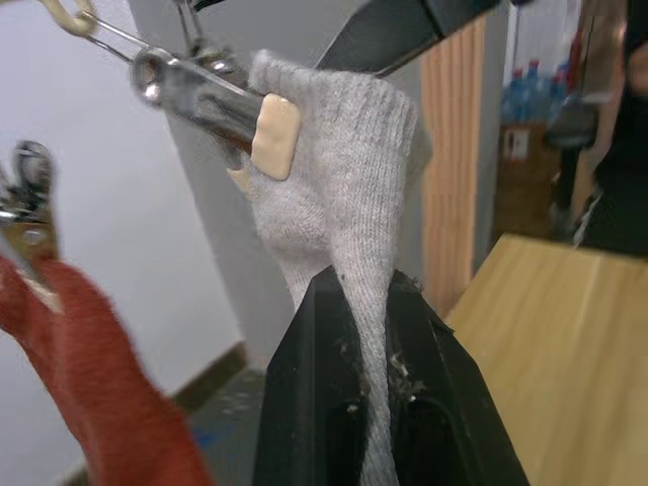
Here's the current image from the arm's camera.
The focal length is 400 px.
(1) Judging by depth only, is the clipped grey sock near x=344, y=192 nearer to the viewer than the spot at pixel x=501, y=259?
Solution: yes
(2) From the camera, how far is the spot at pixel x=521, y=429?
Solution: Its depth is about 9.9in.
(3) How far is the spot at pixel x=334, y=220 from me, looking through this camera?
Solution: 3.2in from the camera.
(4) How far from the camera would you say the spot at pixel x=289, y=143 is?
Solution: 4.0in.
